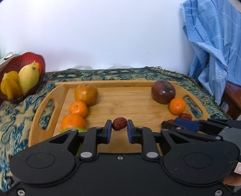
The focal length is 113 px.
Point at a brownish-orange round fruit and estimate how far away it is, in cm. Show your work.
Position in the image: (86, 94)
Edge pixels: (75, 88), (97, 99)
Size in the image = sqrt((97 - 75)^2 + (99 - 88)^2) = 25 px
Actual size ≈ 5.3 cm
Depth = focal length * actual size / size in the image = 113 * 5.3 / 25 = 24.0 cm
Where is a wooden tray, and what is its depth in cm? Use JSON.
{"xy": [120, 103], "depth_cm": 25.8}
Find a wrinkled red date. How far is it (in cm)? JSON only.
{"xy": [119, 123], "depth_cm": 15.2}
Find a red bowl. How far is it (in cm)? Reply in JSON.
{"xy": [40, 63], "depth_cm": 32.1}
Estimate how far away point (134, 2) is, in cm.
37.9
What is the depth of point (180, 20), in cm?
44.1
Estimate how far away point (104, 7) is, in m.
0.376
